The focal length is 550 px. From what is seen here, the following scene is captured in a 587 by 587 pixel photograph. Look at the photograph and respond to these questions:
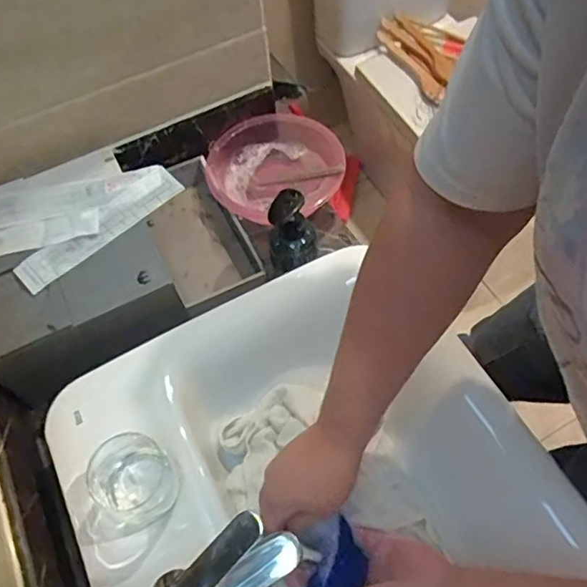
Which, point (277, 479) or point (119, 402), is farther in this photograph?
point (119, 402)

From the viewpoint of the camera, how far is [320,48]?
1594 millimetres

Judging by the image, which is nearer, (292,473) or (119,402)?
(292,473)

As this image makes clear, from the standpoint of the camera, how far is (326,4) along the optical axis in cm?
149.5

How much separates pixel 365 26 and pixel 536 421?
1.11 metres

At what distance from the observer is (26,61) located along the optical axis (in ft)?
2.14

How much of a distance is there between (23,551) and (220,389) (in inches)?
9.92

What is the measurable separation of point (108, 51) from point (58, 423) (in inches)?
18.15

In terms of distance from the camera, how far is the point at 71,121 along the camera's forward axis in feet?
2.45

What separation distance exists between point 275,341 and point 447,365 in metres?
0.20

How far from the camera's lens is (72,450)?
58.3 cm

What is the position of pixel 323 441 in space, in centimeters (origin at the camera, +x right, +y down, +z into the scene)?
(2.6, 12.9, 48.2)

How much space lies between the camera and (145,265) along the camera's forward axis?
2.166 feet

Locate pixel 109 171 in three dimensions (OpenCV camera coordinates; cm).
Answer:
(-24.6, -16.3, 73.4)

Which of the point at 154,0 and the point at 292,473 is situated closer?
the point at 292,473

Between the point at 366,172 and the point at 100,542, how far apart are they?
4.822 feet

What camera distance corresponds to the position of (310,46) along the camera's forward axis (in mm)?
1614

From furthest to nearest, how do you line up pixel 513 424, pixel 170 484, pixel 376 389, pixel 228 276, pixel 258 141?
pixel 258 141
pixel 228 276
pixel 513 424
pixel 170 484
pixel 376 389

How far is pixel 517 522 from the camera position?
55.7 cm

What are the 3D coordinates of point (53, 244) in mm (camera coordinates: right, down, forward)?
(-295, -60, 675)

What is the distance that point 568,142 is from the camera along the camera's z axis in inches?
10.90

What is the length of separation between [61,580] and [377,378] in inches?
14.88

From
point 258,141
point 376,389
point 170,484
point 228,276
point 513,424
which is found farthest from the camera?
point 258,141
